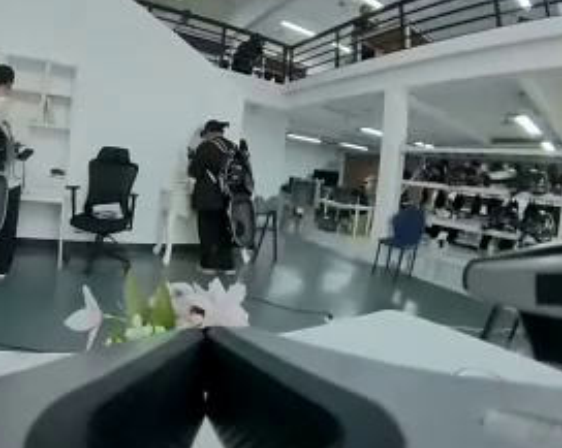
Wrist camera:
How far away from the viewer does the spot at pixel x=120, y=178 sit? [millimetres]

2511

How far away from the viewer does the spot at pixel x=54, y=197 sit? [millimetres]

2042

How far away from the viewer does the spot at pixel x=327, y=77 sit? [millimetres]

4128

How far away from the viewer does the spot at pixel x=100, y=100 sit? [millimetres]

2371

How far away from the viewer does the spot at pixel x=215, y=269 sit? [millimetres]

2843

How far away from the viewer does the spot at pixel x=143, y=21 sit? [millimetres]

2452

